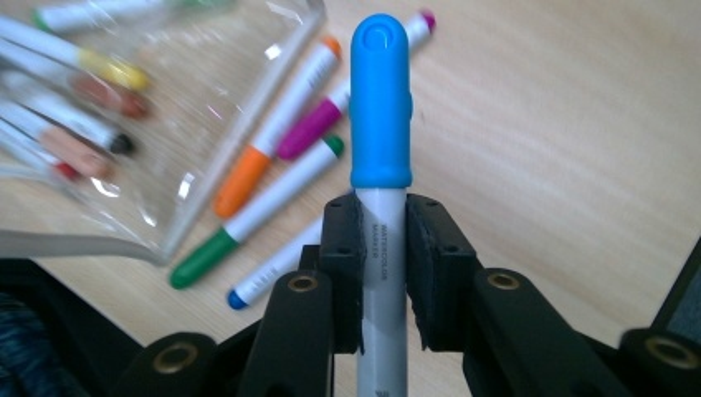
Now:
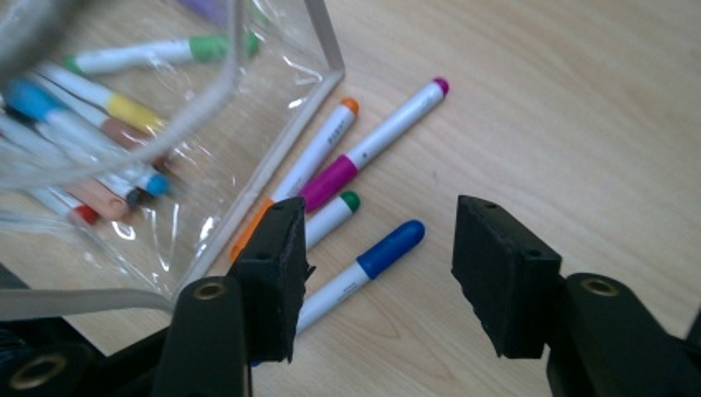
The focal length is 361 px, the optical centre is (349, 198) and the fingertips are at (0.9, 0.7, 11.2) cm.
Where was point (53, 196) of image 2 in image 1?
[29, 151]
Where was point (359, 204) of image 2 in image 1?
[343, 148]
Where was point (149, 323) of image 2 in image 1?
[139, 278]
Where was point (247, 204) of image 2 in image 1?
[227, 152]
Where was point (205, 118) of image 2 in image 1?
[181, 68]
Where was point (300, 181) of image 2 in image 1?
[281, 127]
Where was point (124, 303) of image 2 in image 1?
[104, 251]
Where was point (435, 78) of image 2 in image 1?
[421, 11]
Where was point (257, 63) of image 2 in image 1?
[235, 8]
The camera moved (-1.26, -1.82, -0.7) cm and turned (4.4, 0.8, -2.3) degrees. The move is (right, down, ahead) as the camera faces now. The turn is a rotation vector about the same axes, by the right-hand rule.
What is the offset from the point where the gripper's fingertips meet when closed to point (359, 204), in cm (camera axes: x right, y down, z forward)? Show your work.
Same point in image 1: (343, 148)
Lens distortion: small
Corrected for the turn = (343, 148) rotated by (-4.4, -0.8, 2.3) degrees = (339, 176)
Parallax in y = 176 - 204 = -28 px
Pixels from centre = 176 - 198 = -22 px
Depth = (focal length * move down - pixels from centre * move ahead) / parallax = (361 * (-1.82) - (-22) * (-0.7)) / (-28) = (-657.02 - 15.4) / (-28) = -672.42 / (-28) = 24.0 cm
Right of the camera = (x - centre x) * depth / focal length = (359 - 349) * 24.0 / 361 = 0.7 cm
Down from the camera = (y - centre y) * depth / focal length = (204 - 198) * 24.0 / 361 = 0.4 cm
From the fingertips = (right, down, depth) - fingertips = (0.7, 0.4, 24.0) - (0.9, 0.7, 11.2) = (-0.2, -0.3, 12.8) cm
Between the fingers? no
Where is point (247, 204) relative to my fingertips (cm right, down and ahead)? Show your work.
Same point in image 1: (227, 152)
Lens distortion: small
Corrected for the turn = (227, 152) rotated by (-4.4, -0.8, 2.3) degrees = (224, 175)
Parallax in y = 175 - 204 = -29 px
Pixels from centre = 175 - 198 = -23 px
Depth = (focal length * move down - pixels from centre * move ahead) / parallax = (361 * (-1.82) - (-23) * (-0.7)) / (-29) = (-657.02 - 16.1) / (-29) = -673.12 / (-29) = 23.2 cm
Right of the camera = (x - centre x) * depth / focal length = (247 - 349) * 23.2 / 361 = -6.6 cm
Down from the camera = (y - centre y) * depth / focal length = (204 - 198) * 23.2 / 361 = 0.4 cm
From the fingertips = (right, down, depth) - fingertips = (-6.6, 0.4, 23.2) - (0.9, 0.7, 11.2) = (-7.5, -0.3, 12.0) cm
Between the fingers? no
